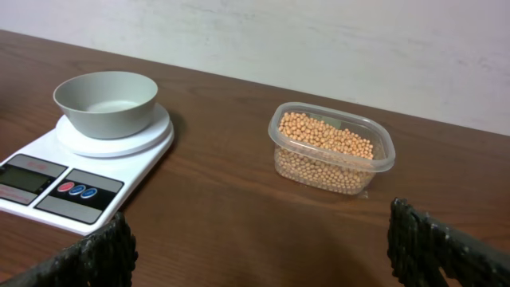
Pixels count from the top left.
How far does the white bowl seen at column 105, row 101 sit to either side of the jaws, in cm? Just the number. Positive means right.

-22.0

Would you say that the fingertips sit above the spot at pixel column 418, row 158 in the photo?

no

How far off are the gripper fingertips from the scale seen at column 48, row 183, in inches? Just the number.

11.5

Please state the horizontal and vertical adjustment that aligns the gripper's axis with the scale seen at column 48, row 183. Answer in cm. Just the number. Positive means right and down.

-22.5, 8.7

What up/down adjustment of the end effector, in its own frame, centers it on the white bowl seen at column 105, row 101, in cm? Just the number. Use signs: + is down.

3.2

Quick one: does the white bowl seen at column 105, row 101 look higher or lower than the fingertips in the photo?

higher

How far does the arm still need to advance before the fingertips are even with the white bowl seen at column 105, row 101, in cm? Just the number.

29.8

